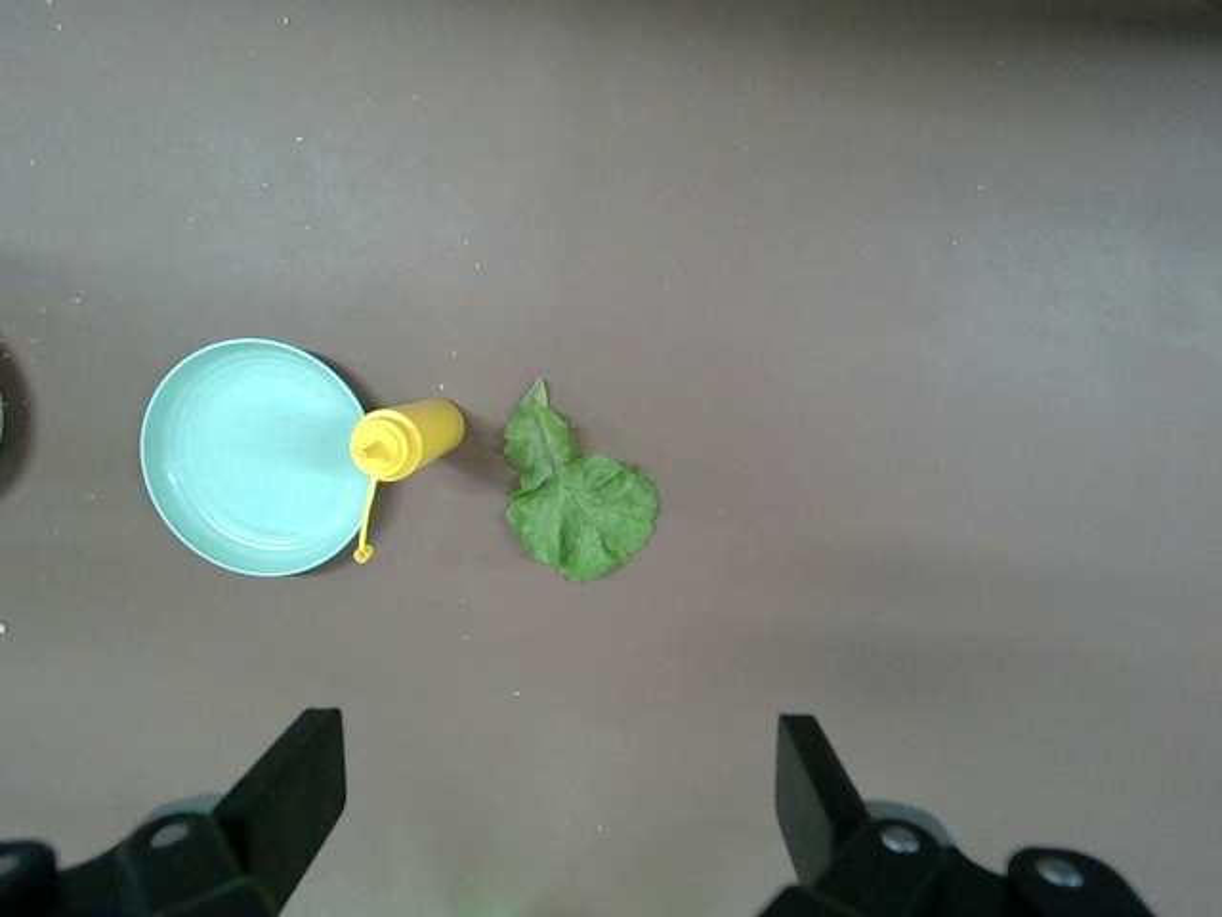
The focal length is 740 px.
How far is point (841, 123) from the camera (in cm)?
57.7
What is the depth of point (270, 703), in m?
0.668
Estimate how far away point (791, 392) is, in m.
0.610
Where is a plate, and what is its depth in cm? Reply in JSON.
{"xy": [252, 478], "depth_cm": 62.8}
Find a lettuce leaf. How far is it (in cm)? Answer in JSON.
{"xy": [583, 514], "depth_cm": 62.1}
